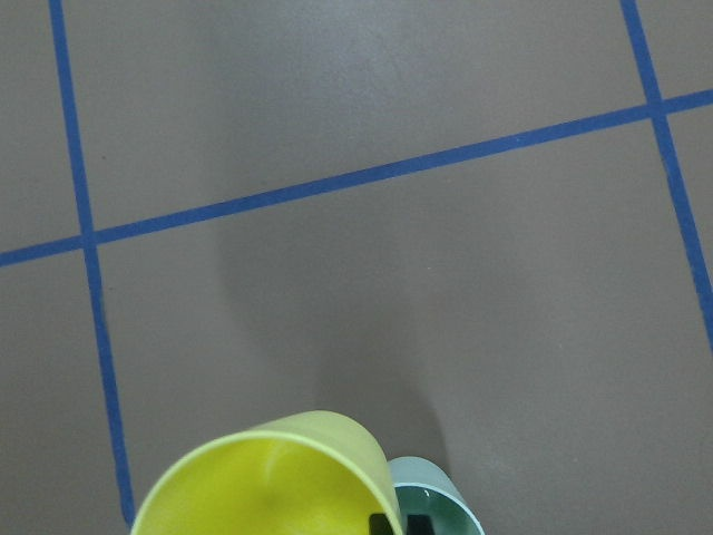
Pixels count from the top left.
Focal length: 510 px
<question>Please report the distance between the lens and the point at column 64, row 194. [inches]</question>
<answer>Approx. 14.7 inches.</answer>
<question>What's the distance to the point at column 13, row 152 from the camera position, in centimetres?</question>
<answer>Approx. 38.1 centimetres.</answer>
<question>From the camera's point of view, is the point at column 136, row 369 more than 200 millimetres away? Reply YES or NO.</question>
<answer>YES.</answer>
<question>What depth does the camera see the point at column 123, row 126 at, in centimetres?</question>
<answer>Approx. 37.5 centimetres.</answer>
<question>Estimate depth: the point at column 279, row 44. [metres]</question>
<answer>Approx. 0.369 metres.</answer>
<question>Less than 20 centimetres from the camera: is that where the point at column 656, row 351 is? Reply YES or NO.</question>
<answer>NO.</answer>
